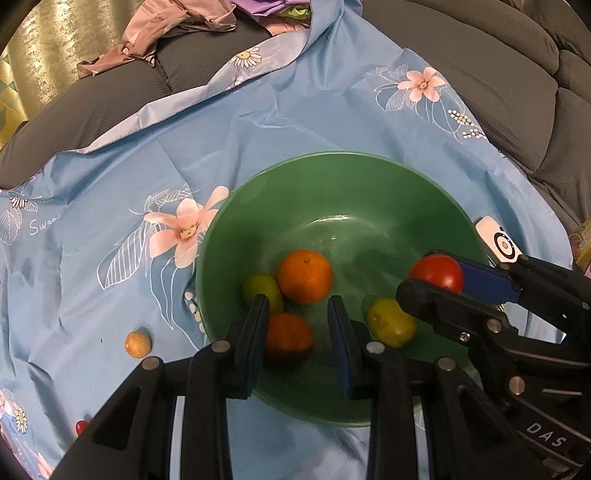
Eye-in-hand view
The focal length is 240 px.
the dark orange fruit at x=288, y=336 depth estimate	6.1 inches.
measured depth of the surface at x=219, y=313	5.6 inches.
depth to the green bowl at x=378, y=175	8.0 inches.
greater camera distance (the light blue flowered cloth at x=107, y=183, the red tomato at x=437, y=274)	The light blue flowered cloth.
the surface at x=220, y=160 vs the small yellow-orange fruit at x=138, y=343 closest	The small yellow-orange fruit at x=138, y=343.
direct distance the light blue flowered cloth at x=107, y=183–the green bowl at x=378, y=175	16.8 inches.
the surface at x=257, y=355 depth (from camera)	3.3 inches.
